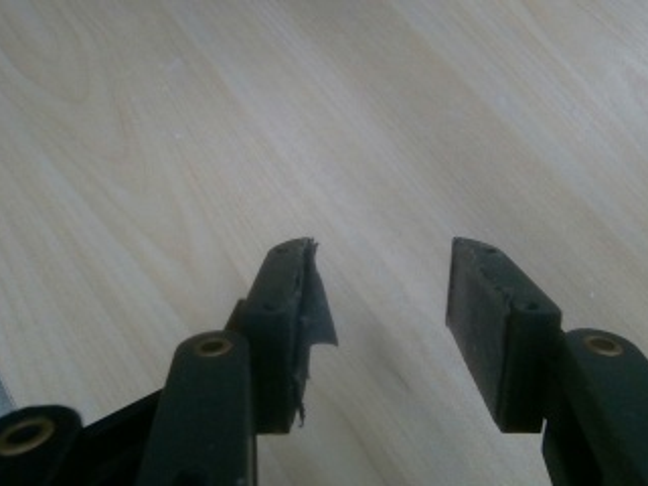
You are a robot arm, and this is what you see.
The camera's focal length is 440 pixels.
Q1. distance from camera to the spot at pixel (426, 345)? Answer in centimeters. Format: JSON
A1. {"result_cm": 14.7}

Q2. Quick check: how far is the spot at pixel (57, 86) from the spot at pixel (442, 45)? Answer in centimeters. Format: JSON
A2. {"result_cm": 15.2}

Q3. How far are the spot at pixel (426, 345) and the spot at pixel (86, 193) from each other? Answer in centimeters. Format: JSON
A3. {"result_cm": 12.9}

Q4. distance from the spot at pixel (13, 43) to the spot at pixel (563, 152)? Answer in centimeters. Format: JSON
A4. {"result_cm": 21.8}

